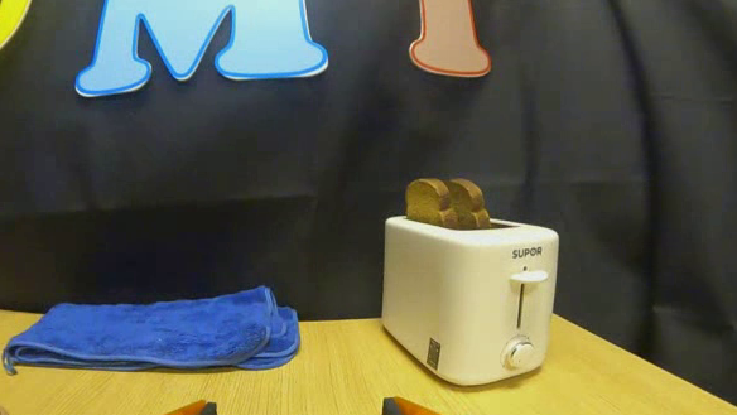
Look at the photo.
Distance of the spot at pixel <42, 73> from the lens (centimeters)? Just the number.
41.8
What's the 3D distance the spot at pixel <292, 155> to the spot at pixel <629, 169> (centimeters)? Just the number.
52.3
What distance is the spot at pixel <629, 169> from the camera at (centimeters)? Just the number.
54.9
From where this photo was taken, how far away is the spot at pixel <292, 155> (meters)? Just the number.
0.525
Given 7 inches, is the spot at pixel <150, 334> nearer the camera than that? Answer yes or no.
no
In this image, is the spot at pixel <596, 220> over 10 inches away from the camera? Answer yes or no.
yes
